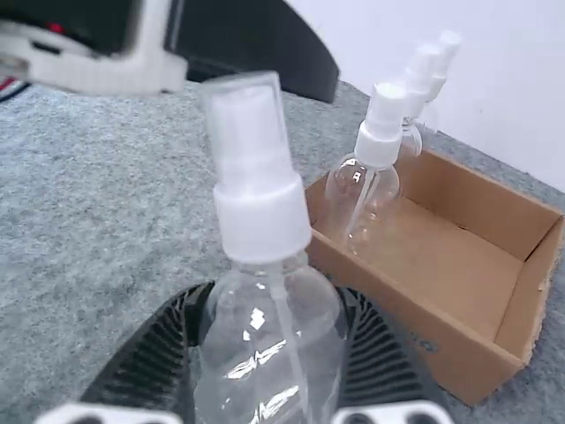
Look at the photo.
1. In terms of distance from the camera, by what margin does point (463, 122) exceed point (395, 396)?
about 36.9 cm
2. What distance is point (114, 336) from the camera at?
about 23.4 cm
3. Estimate the real-world distance between point (41, 403) and point (297, 362).
about 17.1 cm
4. Please identify which of point (297, 362) and point (65, 100) is nearest the camera.
point (297, 362)
5. Are the camera and point (41, 403) separated by more than 9.6 cm?
yes
6. What's the distance from my viewpoint to point (138, 303)?
about 25.0 cm
7. Distance between point (65, 100) and point (114, 336) please
about 26.8 cm
